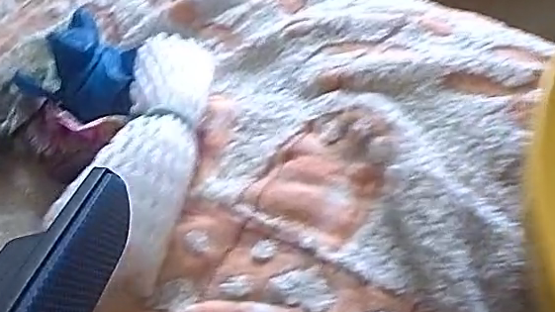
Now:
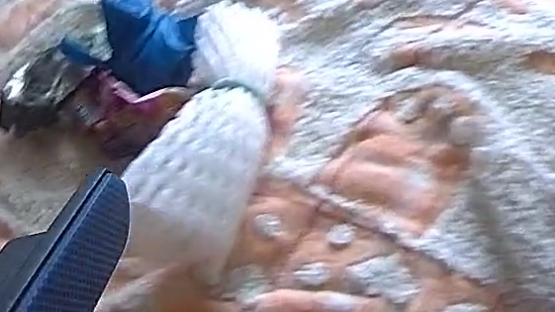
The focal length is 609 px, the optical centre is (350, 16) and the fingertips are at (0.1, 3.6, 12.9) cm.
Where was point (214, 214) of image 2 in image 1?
[142, 232]
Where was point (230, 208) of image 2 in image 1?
[158, 226]
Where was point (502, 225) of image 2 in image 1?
[412, 238]
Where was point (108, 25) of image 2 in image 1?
[56, 59]
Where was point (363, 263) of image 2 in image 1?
[283, 276]
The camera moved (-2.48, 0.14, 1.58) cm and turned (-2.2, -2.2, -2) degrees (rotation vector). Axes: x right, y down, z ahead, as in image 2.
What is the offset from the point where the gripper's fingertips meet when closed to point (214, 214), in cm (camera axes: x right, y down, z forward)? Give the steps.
In image 1: (142, 232)
Lens distortion: too large to triangulate
Depth by eye ≈ 19.5 cm
Right of the camera ≈ -4.6 cm
Down from the camera ≈ 6.7 cm
Offset = (right, down, depth) - fingertips = (-4.6, 6.7, 19.5) - (0.1, 3.6, 12.9) = (-4.7, 3.1, 6.6) cm
If I closed now, would that point be between the fingertips? no
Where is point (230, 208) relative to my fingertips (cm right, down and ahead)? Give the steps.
In image 1: (158, 226)
Lens distortion: too large to triangulate
Depth by eye ≈ 20.0 cm
Right of the camera ≈ -4.1 cm
Down from the camera ≈ 6.6 cm
Offset = (right, down, depth) - fingertips = (-4.1, 6.6, 20.0) - (0.1, 3.6, 12.9) = (-4.2, 3.0, 7.1) cm
If I closed now, would that point be between the fingertips? no
